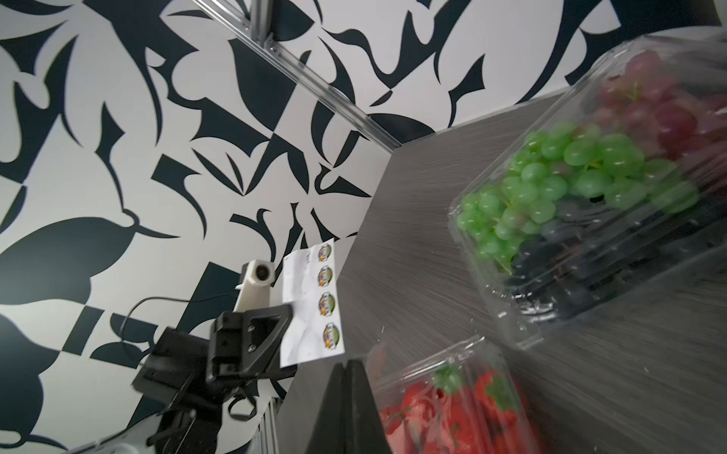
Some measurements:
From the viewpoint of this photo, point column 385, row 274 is 47.8 centimetres away.
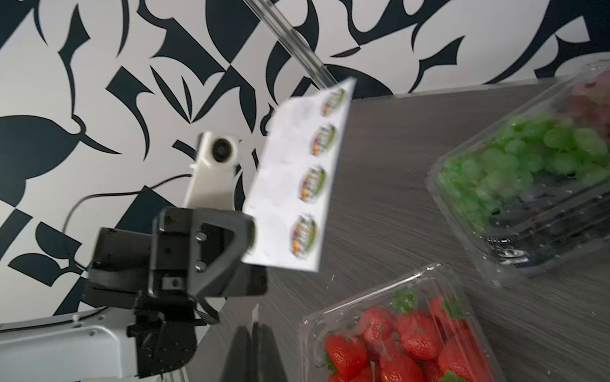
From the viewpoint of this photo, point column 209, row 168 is 26.7 centimetres away.
